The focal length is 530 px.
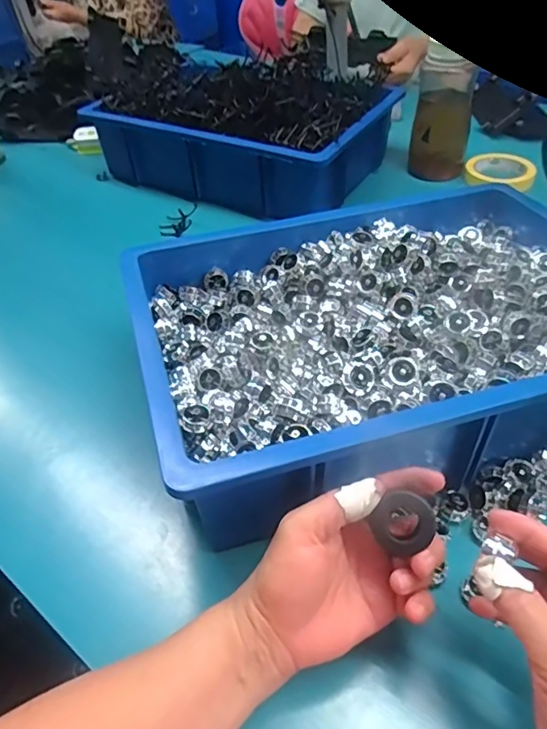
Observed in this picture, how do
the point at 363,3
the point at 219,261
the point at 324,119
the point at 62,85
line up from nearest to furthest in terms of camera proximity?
the point at 219,261
the point at 324,119
the point at 62,85
the point at 363,3

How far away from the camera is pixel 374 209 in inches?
23.52

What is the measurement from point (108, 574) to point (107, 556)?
0.017 metres

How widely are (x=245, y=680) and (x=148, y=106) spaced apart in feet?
2.799

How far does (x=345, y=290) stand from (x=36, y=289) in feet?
2.124

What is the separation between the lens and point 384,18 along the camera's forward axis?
1359 millimetres

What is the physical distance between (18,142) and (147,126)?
0.348 m

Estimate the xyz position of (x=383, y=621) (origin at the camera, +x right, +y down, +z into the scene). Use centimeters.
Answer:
(6.6, 15.6, 32.3)

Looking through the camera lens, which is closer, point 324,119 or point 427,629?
point 427,629

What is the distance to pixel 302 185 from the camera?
0.759 metres

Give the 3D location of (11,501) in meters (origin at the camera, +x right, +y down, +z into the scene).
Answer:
(-0.218, 0.114, 0.444)

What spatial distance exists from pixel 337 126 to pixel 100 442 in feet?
1.942

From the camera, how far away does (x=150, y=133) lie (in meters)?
0.854

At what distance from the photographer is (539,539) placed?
0.295 metres

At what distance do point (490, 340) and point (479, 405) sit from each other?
0.431 feet

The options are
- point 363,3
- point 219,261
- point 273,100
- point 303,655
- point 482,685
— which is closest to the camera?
point 303,655

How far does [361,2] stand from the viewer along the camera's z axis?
132.2 cm

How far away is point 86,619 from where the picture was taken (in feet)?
1.176

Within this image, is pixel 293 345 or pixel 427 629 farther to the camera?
pixel 293 345

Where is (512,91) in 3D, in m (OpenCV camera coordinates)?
(0.454, -0.518, 1.014)

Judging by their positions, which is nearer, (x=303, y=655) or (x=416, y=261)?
(x=303, y=655)

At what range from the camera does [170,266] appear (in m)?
0.555

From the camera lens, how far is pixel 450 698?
0.353 metres
